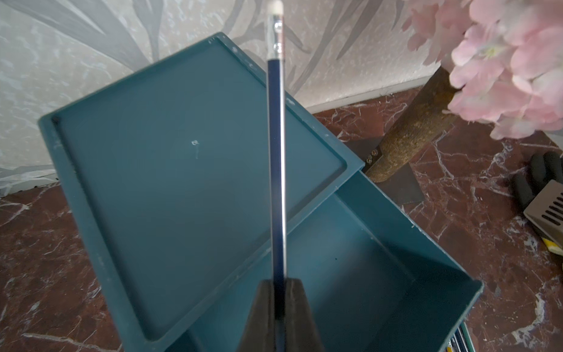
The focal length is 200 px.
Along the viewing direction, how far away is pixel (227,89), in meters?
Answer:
around 0.193 meters
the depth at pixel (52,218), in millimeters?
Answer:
around 364 millimeters
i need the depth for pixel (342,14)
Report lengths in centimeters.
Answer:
around 34.9 centimeters
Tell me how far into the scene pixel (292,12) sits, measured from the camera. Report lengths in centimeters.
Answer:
around 32.0 centimeters
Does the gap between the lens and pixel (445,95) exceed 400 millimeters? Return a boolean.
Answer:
false
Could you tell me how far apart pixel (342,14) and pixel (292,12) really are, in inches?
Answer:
around 3.7 inches
